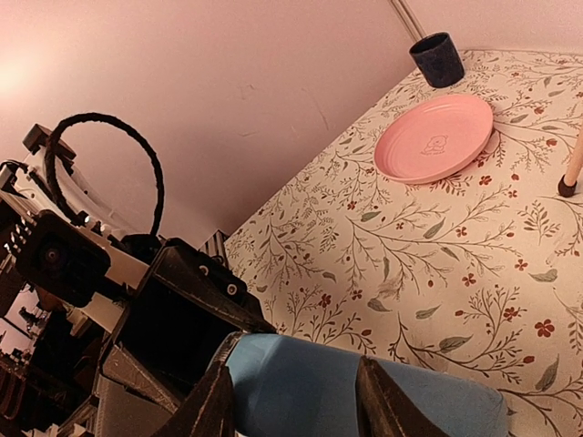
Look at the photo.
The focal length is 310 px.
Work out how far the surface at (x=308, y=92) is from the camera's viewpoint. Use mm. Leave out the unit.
689
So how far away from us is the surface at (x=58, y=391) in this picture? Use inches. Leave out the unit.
82.4
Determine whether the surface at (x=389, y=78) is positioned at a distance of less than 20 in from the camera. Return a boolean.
false
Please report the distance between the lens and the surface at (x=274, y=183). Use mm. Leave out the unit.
758
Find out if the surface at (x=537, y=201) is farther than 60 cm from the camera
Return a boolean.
false
